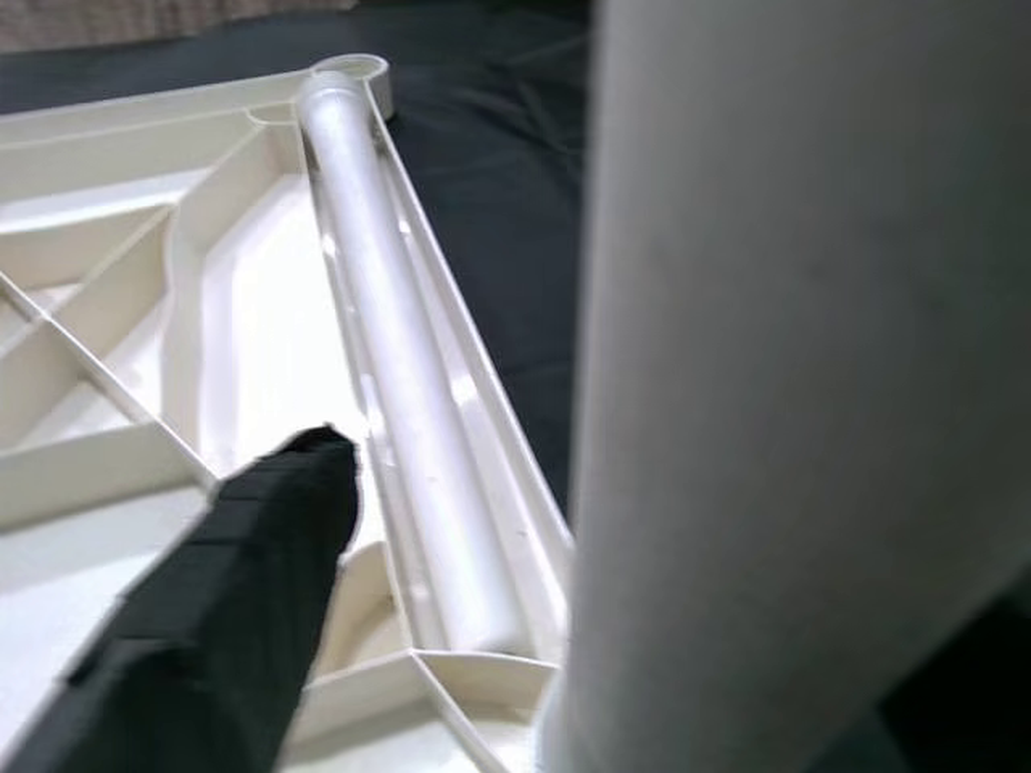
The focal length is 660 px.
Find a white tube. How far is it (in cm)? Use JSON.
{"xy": [474, 591], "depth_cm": 18.8}
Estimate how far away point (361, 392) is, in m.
0.248
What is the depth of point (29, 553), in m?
0.230
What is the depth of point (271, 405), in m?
0.261
